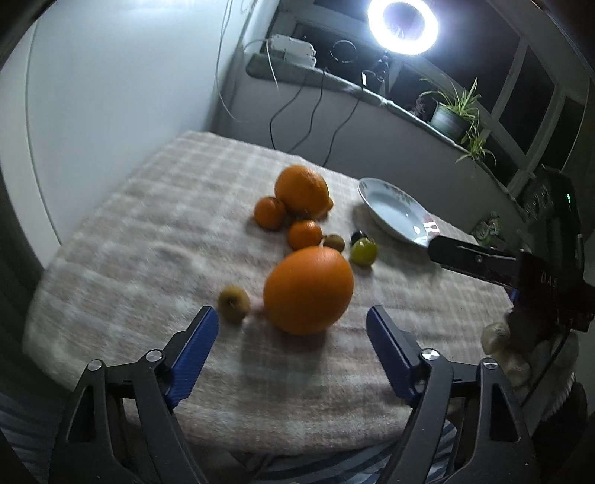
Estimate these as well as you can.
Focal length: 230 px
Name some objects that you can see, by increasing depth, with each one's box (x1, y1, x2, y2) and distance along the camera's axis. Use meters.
1. orange fruit: [263, 247, 354, 335], 0.157 m
2. brown kiwi: [218, 285, 251, 323], 0.166 m
3. orange fruit: [287, 220, 323, 250], 0.243 m
4. orange fruit: [254, 197, 286, 230], 0.255 m
5. green fruit: [323, 234, 345, 252], 0.257 m
6. orange fruit: [274, 165, 329, 219], 0.258 m
7. green fruit: [350, 238, 377, 266], 0.260 m
8. white plate: [358, 178, 440, 248], 0.406 m
9. green potted plant: [419, 78, 481, 143], 0.583 m

